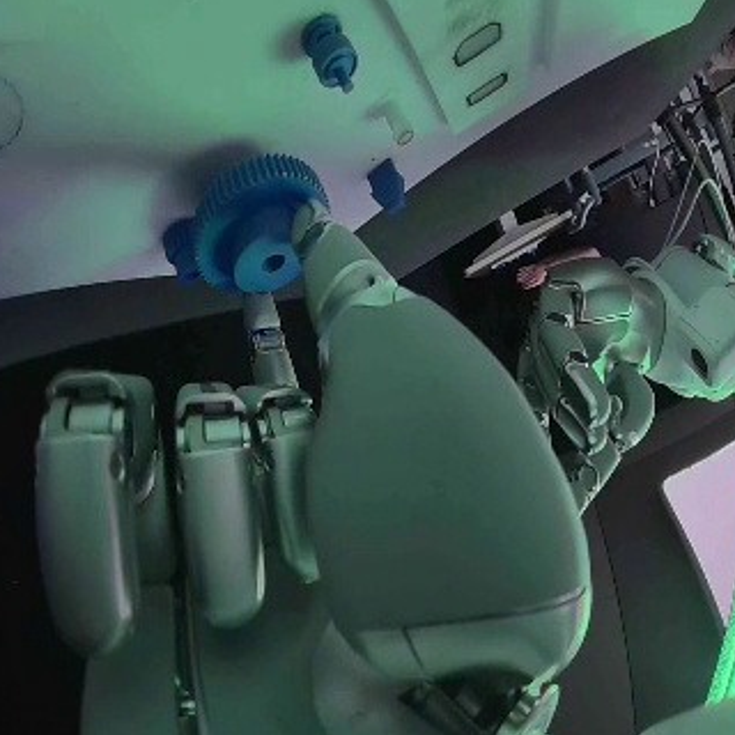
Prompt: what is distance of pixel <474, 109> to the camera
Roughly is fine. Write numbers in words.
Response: Fifteen centimetres.

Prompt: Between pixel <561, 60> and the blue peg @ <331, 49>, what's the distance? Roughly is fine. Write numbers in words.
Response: Fifteen centimetres.

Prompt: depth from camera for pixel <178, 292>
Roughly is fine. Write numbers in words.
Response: Twenty centimetres.

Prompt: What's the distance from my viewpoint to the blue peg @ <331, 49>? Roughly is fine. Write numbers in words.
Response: Seven centimetres.

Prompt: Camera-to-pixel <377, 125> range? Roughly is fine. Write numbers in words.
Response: Fourteen centimetres.

